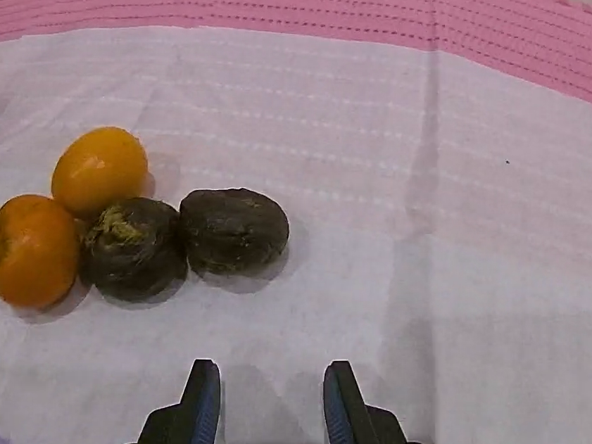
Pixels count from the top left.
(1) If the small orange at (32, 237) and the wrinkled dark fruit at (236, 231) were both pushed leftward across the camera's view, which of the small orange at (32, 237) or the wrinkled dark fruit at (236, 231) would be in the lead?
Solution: The small orange
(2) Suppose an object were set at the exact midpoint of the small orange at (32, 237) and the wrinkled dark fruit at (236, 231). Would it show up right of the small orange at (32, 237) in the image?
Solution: Yes
